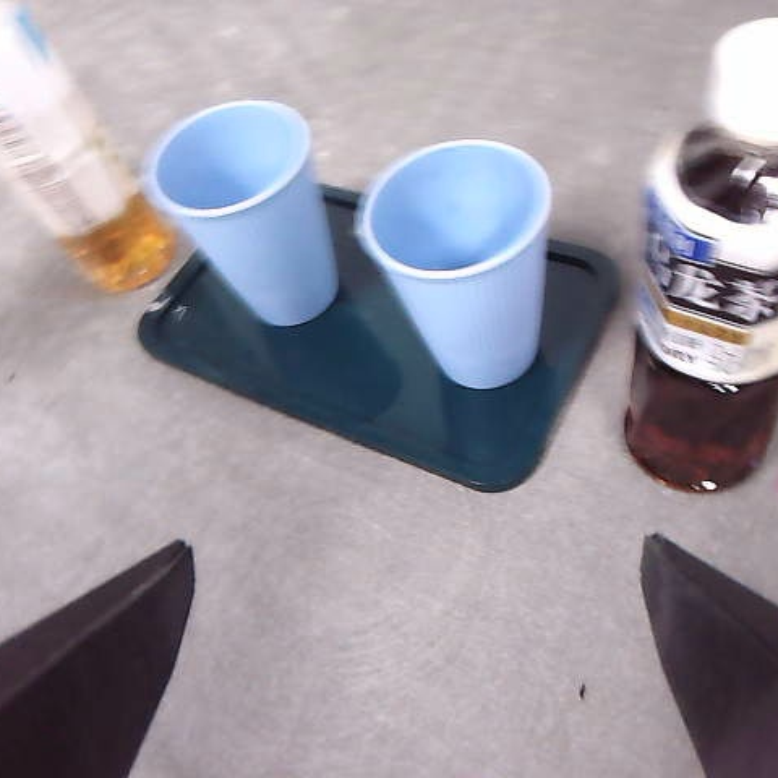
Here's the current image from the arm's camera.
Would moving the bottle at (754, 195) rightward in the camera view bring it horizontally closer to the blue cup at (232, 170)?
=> no
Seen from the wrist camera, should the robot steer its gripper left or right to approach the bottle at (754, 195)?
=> right
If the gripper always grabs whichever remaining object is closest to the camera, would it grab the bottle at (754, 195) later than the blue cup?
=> no
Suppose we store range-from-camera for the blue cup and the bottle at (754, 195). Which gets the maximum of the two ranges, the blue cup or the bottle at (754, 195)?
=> the blue cup
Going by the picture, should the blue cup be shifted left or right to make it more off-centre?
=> left
